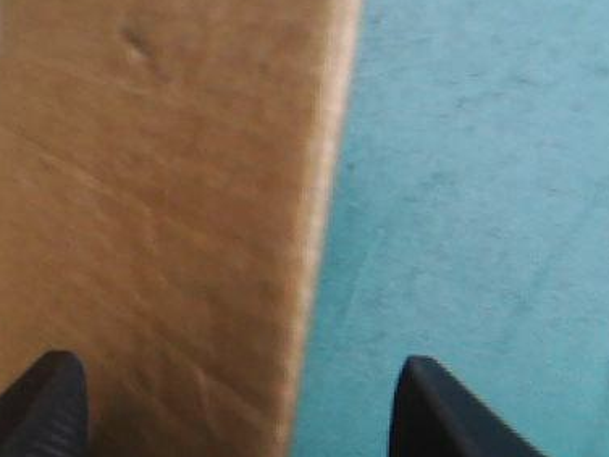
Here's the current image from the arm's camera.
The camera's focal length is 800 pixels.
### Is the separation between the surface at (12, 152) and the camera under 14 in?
Yes.

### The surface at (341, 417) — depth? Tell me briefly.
Depth: 8.2 in.

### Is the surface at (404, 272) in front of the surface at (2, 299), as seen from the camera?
No.

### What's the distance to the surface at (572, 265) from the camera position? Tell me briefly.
I'd estimate 8.2 in.

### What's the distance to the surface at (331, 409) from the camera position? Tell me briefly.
The depth is 8.2 in.

